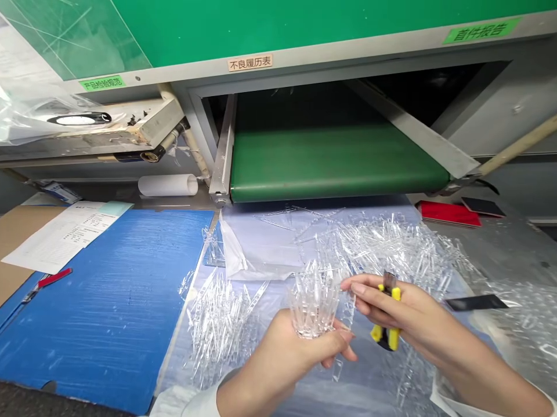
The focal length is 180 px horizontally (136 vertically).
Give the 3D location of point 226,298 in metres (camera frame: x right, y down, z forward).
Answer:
(-0.100, 0.232, 0.338)

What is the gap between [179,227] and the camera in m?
0.466

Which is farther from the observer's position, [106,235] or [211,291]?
[106,235]

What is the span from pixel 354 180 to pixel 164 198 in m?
0.533

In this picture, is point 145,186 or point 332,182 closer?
point 332,182

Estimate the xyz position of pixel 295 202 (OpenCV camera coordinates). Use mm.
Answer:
(43, -24, 539)

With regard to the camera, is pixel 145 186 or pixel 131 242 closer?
pixel 131 242

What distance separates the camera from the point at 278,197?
405 millimetres

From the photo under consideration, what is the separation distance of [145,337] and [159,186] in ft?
1.550

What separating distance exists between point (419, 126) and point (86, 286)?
0.905 meters

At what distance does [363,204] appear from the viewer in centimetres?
55.2

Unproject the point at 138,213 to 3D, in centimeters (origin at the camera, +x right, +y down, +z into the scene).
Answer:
(-44.4, 2.0, 50.3)

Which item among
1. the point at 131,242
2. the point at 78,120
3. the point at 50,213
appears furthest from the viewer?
the point at 50,213

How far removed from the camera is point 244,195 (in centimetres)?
39.4

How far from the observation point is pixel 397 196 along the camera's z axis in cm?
57.6

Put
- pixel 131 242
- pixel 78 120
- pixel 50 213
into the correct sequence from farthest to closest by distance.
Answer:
pixel 50 213, pixel 131 242, pixel 78 120

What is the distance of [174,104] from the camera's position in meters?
0.324

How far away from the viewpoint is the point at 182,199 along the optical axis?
1.779ft

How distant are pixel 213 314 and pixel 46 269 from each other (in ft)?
1.610

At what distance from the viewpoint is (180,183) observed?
0.503 metres

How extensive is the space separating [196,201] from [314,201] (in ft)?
1.159

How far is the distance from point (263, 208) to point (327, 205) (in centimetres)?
17.2

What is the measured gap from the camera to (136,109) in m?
0.342
